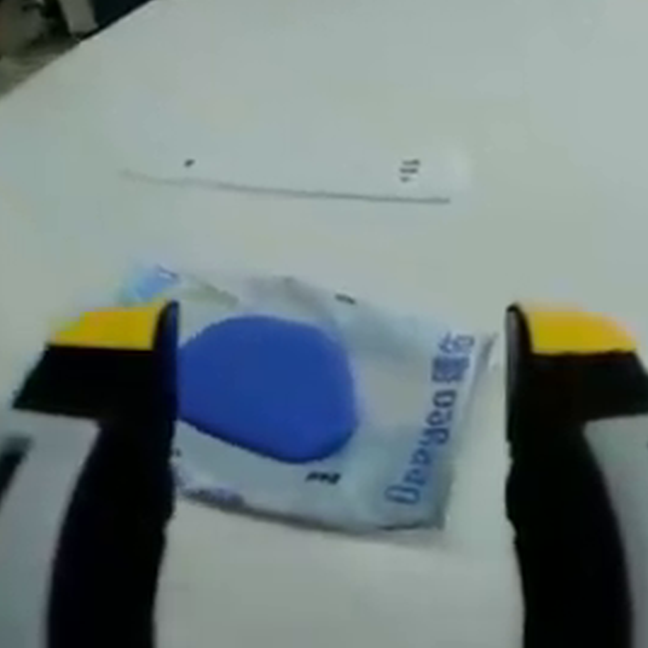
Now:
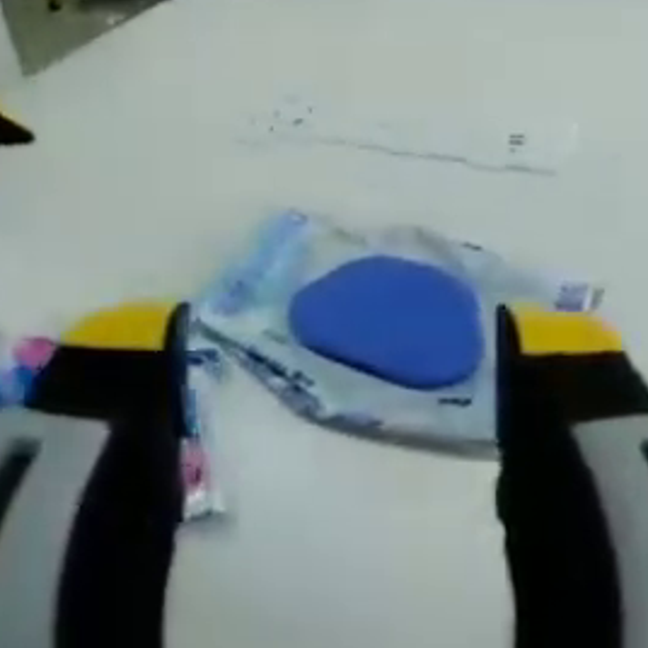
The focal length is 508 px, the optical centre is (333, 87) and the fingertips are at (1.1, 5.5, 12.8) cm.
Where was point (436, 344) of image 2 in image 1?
[303, 413]
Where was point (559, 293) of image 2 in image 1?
[440, 348]
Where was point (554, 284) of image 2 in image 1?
[434, 338]
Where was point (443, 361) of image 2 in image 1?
[312, 431]
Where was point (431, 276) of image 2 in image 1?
[299, 336]
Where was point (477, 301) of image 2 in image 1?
[348, 361]
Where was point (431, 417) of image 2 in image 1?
[298, 494]
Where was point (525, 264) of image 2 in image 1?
[401, 317]
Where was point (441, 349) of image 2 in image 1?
[309, 418]
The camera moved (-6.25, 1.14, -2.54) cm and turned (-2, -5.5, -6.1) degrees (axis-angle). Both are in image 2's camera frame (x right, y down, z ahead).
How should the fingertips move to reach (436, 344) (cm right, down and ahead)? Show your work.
Same point in image 1: (303, 413)
Lens distortion: too large to triangulate
Depth ≈ 23.0 cm
Right of the camera ≈ 5.2 cm
Down from the camera ≈ 13.0 cm
From the fingertips = (right, down, depth) - fingertips = (5.2, 13.0, 23.0) - (1.1, 5.5, 12.8) = (4.1, 7.5, 10.2) cm
Between the fingers? no
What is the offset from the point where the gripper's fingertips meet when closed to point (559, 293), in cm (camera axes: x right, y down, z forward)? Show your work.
Same point in image 1: (440, 348)
Lens distortion: too large to triangulate
Depth ≈ 23.4 cm
Right of the camera ≈ 11.9 cm
Down from the camera ≈ 10.9 cm
From the fingertips = (right, down, depth) - fingertips = (11.9, 10.9, 23.4) - (1.1, 5.5, 12.8) = (10.8, 5.4, 10.6) cm
Between the fingers? no
